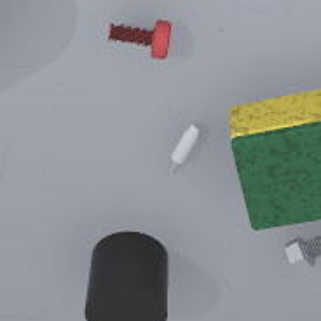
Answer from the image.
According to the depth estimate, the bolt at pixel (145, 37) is 0.392 m from the camera.
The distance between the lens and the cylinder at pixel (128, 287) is 0.455 m.
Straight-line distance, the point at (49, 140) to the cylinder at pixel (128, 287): 0.096 m.
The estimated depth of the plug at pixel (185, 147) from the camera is 0.438 m.
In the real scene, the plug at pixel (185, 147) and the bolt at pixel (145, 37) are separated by 0.074 m, point to point.
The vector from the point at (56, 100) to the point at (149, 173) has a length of 0.071 m.
